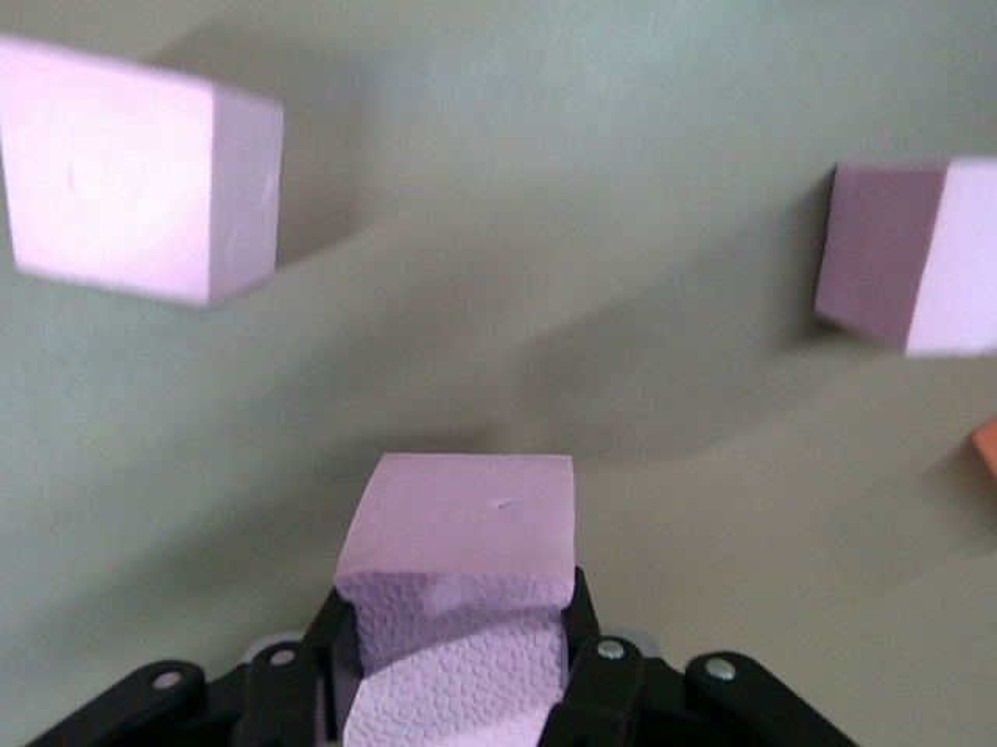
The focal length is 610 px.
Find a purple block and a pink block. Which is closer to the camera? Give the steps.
Purple block: pixel (455, 571), depth ≈ 13.8 cm
Pink block: pixel (144, 170), depth ≈ 17.4 cm
Depths: 13.8 < 17.4
Closer to the camera: purple block
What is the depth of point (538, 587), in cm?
13.5
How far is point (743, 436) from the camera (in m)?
0.268
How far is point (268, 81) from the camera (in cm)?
22.0
